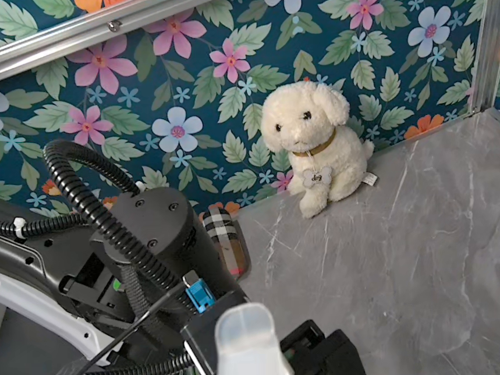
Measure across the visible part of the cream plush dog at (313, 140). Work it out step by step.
Physical size ≈ 22.3 cm
Edges: (282, 86), (347, 196)
Size in the image = √((347 - 282)² + (196 - 86)²) = 128 px
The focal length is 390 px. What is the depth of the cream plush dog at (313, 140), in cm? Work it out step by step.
Distance from the camera = focal length · physical size / size in the image = 390 · 22.3 / 128 = 67.9 cm
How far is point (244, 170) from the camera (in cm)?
80.3
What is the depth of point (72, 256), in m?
0.339
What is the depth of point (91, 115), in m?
0.639
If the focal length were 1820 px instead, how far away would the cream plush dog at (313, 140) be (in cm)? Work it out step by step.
Distance from the camera = focal length · physical size / size in the image = 1820 · 22.3 / 128 = 317.1 cm
